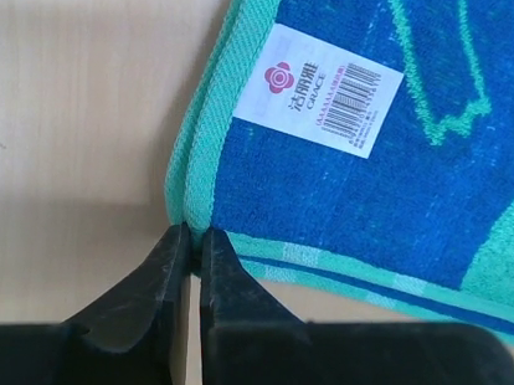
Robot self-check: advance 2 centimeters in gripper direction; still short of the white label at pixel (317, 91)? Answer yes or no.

yes

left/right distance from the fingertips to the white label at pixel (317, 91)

right by 3.8 centimeters

